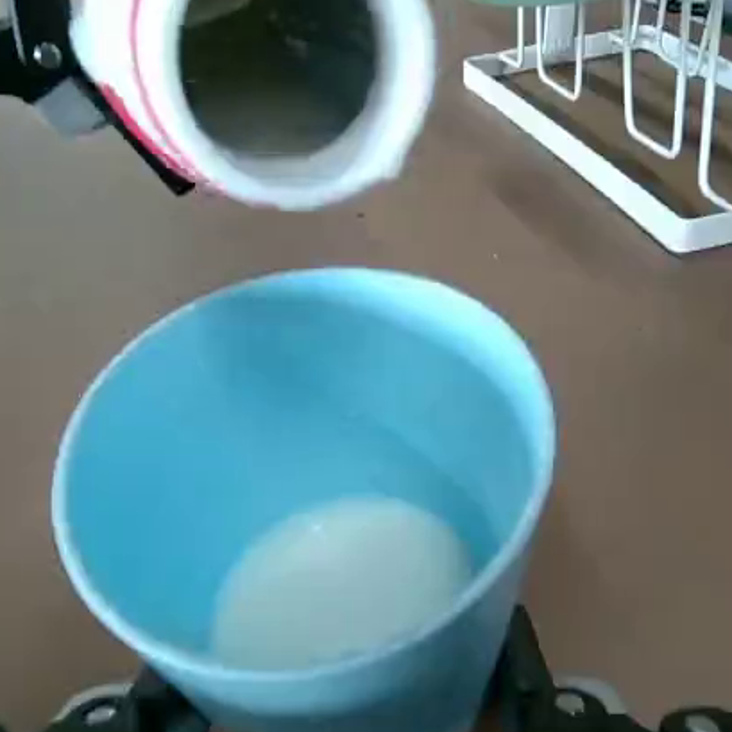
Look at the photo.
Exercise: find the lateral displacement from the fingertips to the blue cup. Left 12 mm
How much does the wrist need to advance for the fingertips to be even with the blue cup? About 6 mm
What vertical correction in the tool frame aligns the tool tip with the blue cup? Up 22 mm
